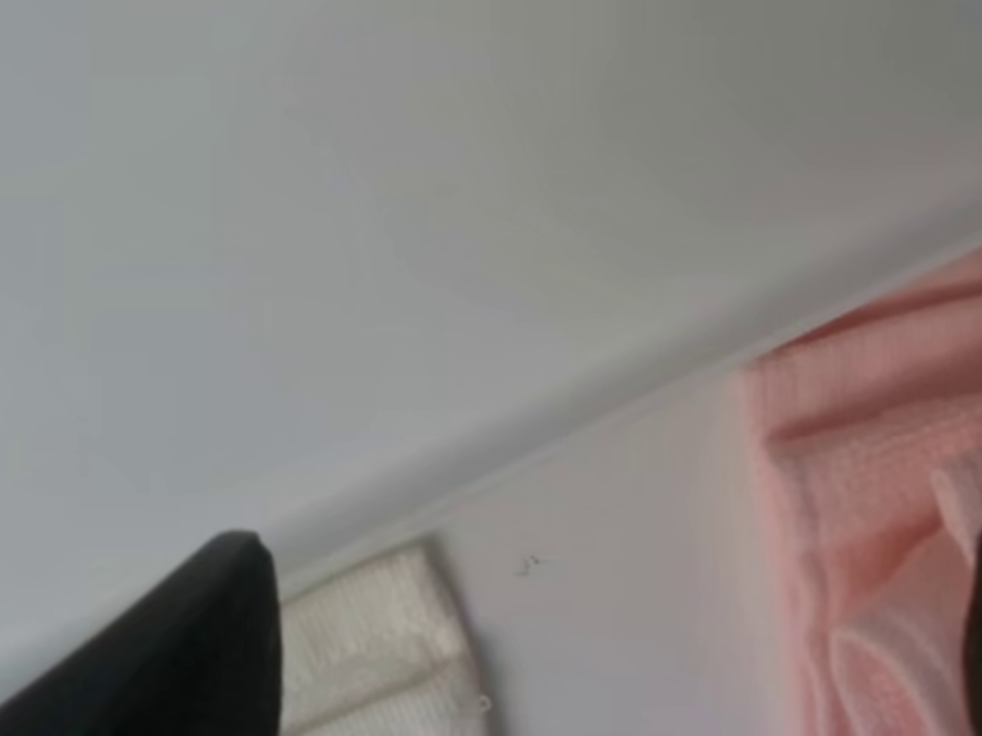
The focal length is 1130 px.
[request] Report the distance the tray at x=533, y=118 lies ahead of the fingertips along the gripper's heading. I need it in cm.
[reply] 9.3 centimetres.
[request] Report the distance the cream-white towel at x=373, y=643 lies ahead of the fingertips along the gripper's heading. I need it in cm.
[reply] 6.6 centimetres.
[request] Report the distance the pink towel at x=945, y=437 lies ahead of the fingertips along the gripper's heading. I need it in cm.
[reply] 9.2 centimetres.
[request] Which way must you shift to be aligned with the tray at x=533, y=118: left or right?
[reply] Left.
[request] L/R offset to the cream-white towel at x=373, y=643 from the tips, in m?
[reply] Left by 0.041 metres.
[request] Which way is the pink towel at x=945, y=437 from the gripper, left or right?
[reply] Right.
